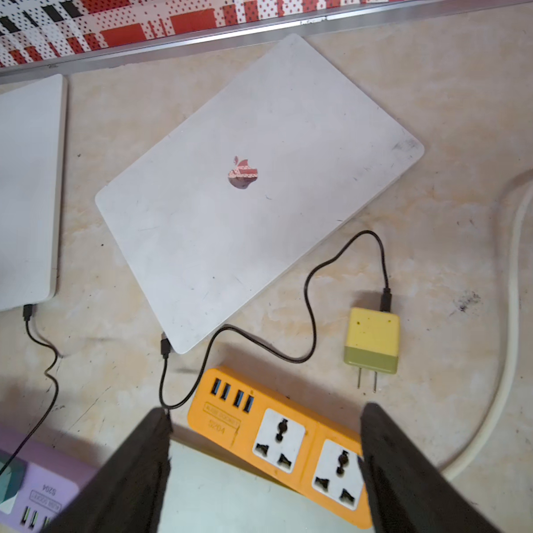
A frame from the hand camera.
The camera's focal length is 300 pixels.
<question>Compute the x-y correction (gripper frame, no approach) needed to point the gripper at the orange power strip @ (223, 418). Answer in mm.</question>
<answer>Left by 32 mm and down by 131 mm.</answer>
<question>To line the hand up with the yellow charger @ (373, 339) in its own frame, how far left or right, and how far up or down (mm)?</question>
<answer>Right by 91 mm and down by 74 mm.</answer>
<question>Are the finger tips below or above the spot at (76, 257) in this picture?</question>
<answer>Below.</answer>
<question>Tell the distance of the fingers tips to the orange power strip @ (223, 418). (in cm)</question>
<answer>17.1 cm.</answer>
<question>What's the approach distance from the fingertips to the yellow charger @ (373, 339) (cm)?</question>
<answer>13.1 cm.</answer>
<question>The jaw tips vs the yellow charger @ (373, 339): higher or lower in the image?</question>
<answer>Lower.</answer>
